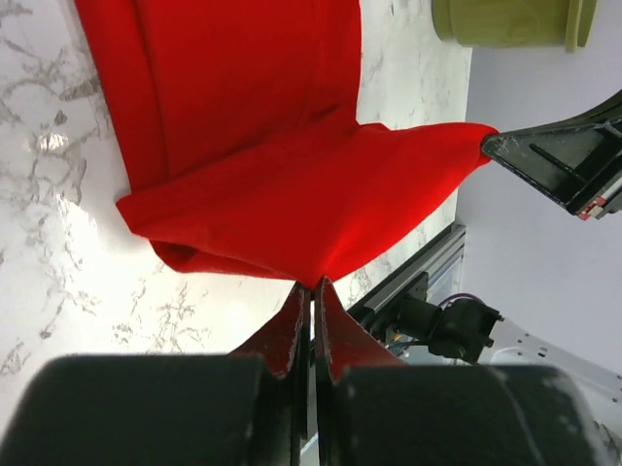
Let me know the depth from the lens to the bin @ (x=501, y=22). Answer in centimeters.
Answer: 46.1cm
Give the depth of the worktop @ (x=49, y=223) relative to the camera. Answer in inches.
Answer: 8.5in
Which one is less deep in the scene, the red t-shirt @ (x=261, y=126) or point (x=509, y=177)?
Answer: the red t-shirt @ (x=261, y=126)
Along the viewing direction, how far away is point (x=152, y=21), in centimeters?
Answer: 22.3cm
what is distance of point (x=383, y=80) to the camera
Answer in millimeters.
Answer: 451mm
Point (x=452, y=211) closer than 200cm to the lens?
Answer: yes
